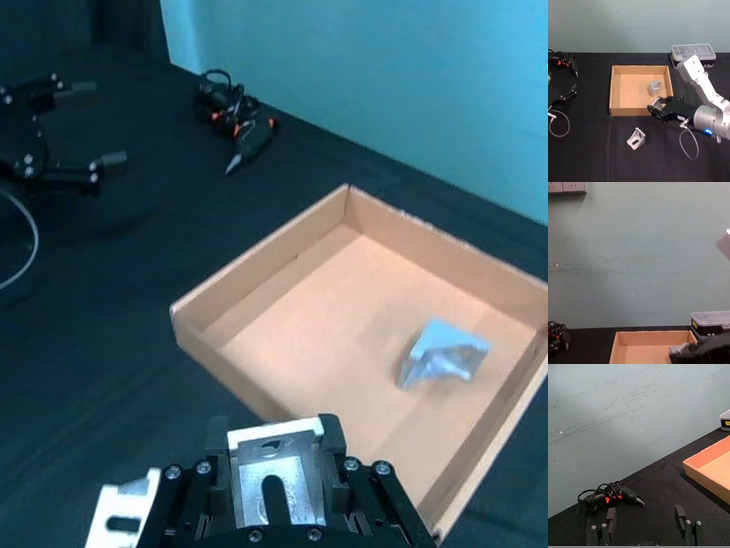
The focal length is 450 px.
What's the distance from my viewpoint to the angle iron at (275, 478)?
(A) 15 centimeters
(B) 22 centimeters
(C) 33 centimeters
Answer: A
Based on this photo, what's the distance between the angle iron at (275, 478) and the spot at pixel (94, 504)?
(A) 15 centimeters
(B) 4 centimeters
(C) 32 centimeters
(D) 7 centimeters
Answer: A
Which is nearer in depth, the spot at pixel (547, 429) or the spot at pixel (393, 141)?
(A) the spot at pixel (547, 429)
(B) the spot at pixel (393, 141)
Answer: A
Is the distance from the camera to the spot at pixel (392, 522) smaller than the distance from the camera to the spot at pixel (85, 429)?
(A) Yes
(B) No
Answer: A
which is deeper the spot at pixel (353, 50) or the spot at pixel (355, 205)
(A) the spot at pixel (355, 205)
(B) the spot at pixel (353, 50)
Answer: B
